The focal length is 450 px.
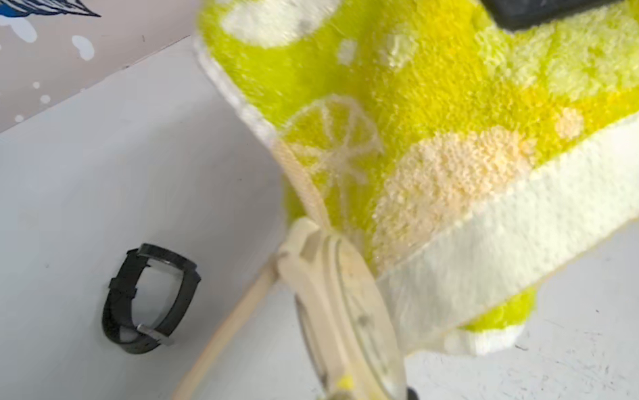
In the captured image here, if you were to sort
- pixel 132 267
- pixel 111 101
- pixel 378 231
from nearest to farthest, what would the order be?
pixel 378 231 < pixel 132 267 < pixel 111 101

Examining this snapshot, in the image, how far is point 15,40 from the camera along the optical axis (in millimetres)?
476

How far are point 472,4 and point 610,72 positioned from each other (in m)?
0.038

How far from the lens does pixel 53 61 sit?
50.9 cm

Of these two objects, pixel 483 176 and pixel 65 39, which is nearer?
pixel 483 176

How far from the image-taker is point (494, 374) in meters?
0.296

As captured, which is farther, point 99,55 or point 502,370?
point 99,55

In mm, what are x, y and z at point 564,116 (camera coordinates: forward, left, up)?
(98, -57, 18)

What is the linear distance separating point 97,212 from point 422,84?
1.175 feet

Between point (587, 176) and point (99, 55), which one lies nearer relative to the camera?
point (587, 176)

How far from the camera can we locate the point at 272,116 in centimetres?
14.5

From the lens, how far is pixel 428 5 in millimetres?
115

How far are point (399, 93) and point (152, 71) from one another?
46.8cm

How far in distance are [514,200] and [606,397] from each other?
25.9 cm

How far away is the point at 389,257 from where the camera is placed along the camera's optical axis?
11.1cm

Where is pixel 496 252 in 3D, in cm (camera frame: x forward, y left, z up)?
(9.6, -3.9, -1.1)

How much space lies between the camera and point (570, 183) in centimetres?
9.4

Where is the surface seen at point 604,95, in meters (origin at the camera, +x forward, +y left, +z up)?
(0.098, -0.067, 0.023)

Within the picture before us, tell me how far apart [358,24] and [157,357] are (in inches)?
10.56

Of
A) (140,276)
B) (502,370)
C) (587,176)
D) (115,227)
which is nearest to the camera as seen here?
(587,176)

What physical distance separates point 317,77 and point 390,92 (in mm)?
29

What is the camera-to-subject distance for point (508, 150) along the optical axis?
9.9 centimetres

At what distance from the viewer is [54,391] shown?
320 mm
